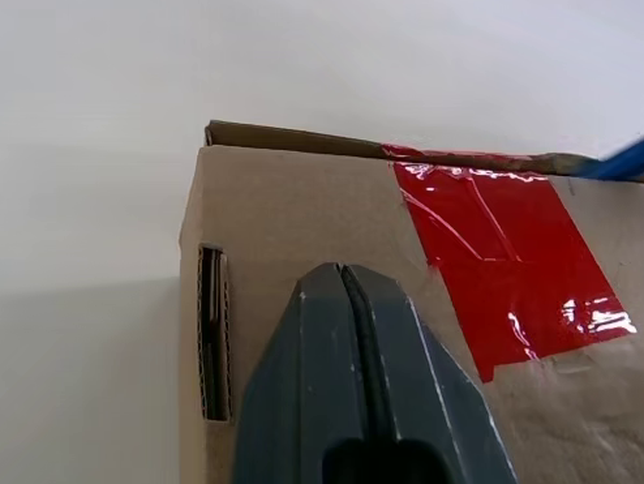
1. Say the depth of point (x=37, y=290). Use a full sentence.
The estimated depth of point (x=37, y=290) from the camera is 13.8 centimeters.
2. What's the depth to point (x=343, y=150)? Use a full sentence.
The depth of point (x=343, y=150) is 12.4 centimeters.
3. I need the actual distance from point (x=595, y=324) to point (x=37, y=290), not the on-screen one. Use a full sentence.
A string stretched from point (x=595, y=324) to point (x=37, y=290) would measure 14.2 centimeters.
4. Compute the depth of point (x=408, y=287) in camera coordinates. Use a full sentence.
In camera coordinates, point (x=408, y=287) has a depth of 10.8 centimeters.
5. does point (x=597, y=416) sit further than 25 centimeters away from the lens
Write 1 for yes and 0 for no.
0
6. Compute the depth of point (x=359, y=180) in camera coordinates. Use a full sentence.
The distance between the lens and point (x=359, y=180) is 11.9 centimeters.
